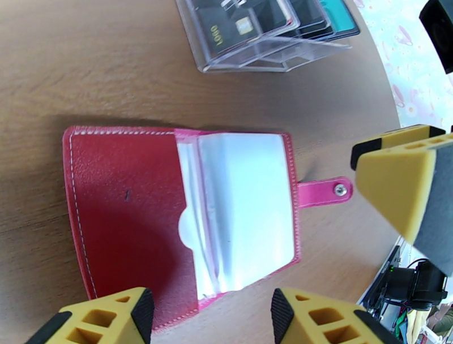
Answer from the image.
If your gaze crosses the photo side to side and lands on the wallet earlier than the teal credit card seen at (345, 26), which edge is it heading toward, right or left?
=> right
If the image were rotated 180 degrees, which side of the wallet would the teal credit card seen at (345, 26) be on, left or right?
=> left
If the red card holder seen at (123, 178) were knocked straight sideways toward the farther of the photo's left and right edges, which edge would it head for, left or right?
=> right
